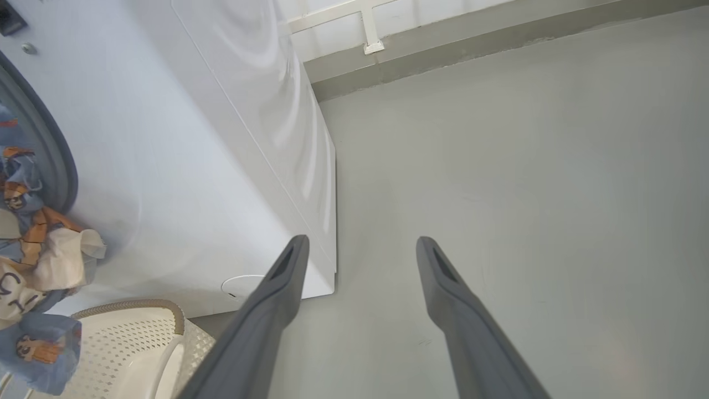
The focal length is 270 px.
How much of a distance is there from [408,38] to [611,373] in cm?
96.3

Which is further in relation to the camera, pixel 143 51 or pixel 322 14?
pixel 322 14

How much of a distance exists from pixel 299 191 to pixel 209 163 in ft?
0.512

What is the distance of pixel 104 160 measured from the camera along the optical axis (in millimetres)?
247

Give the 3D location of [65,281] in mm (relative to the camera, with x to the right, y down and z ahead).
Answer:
(-322, 95, 277)

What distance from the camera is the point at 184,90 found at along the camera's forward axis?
190 millimetres

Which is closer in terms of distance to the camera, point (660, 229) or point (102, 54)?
point (102, 54)

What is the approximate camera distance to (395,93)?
0.827 m

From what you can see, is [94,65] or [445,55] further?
[445,55]

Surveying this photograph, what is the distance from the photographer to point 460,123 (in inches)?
25.57

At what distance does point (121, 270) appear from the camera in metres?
0.348

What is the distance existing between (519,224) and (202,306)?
543 mm

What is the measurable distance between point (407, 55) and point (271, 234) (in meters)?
0.743

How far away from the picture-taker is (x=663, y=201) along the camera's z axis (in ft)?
1.290

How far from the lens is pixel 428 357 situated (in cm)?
35.4

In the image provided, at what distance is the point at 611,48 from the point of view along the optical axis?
683 mm

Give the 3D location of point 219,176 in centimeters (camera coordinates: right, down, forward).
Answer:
(-12.6, -1.8, 24.4)

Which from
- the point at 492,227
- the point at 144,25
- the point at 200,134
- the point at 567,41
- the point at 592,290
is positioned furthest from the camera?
the point at 567,41

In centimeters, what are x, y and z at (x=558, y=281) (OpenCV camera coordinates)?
(27.8, 11.8, 36.9)

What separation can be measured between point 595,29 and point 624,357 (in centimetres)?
91.7

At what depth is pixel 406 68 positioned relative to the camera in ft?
2.770

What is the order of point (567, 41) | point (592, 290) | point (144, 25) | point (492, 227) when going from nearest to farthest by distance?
point (144, 25) < point (592, 290) < point (492, 227) < point (567, 41)

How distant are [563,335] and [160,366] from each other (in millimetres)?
482
